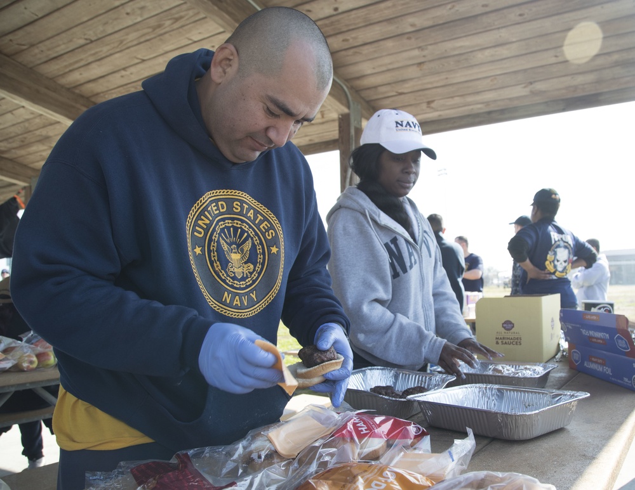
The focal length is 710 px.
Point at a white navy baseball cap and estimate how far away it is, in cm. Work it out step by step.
Position in the image: (395, 132)
Edge pixels: (367, 122), (435, 153)
Size in the image = √((435 − 367)² + (153 − 122)²) = 75 px
Real size ≈ 20.9 cm
Distance from the camera = focal length × real size / size in the image = 710 × 20.9 / 75 = 197.9 cm
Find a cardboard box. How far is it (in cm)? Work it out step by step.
Position in the image: (520, 326)
Edge pixels: (476, 320), (559, 331)
Size in the image = √((559 − 476)² + (331 − 320)²) = 84 px
Real size ≈ 25.9 cm
Distance from the camera = focal length × real size / size in the image = 710 × 25.9 / 84 = 218.9 cm
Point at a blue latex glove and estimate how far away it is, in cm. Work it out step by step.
Position in the image: (236, 360)
Edge pixels: (203, 340), (276, 383)
Size in the image = √((276 − 203)² + (383 − 340)²) = 85 px
Real size ≈ 13.2 cm
Distance from the camera = focal length × real size / size in the image = 710 × 13.2 / 85 = 110.3 cm
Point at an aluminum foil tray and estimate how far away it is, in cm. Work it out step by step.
Position in the image: (499, 410)
Edge pixels: (407, 399), (574, 410)
Size in the image = √((574 − 407)² + (410 − 399)²) = 167 px
Real size ≈ 33.2 cm
Distance from the camera = focal length × real size / size in the image = 710 × 33.2 / 167 = 141.1 cm
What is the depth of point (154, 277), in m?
1.211
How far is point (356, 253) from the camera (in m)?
1.822
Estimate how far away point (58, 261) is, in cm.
110.0
